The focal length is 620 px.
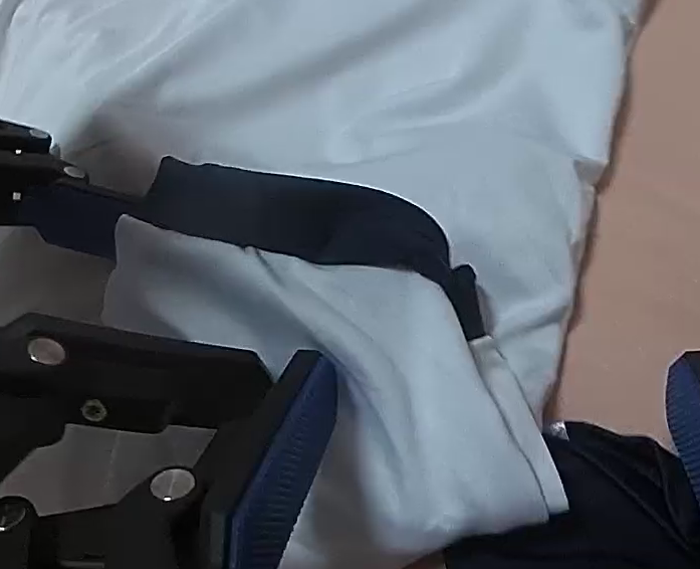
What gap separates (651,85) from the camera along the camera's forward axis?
0.178 metres

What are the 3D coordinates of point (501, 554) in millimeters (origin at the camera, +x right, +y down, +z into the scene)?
(31, 64, 132)

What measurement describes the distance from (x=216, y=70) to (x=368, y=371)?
124 millimetres

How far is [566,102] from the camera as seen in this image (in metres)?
0.170

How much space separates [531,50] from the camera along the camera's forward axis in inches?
7.12

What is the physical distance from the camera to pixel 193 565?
0.242ft

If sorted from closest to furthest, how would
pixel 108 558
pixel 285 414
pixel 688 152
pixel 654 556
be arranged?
pixel 108 558 < pixel 285 414 < pixel 654 556 < pixel 688 152

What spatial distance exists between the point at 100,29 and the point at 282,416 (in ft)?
0.647

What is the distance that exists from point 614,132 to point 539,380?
0.085 metres

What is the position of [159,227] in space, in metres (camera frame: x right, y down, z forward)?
(-0.047, -0.012, 0.146)

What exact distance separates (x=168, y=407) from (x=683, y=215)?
146 mm

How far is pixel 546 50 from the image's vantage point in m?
0.178

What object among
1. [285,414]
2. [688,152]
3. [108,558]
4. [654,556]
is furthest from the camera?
[688,152]

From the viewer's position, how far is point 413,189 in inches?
6.29

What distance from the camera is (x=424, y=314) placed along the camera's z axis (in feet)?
0.421

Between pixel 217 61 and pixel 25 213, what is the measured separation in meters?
0.084

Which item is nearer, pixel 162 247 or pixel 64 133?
pixel 162 247

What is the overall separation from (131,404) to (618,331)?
121 mm

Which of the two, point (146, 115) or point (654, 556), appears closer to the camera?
point (654, 556)

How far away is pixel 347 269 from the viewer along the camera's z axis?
0.435ft

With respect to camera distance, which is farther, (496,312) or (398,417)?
(496,312)

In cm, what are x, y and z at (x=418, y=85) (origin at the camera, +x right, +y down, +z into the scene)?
(2.1, -6.3, 19.1)

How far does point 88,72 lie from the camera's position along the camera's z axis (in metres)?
0.211
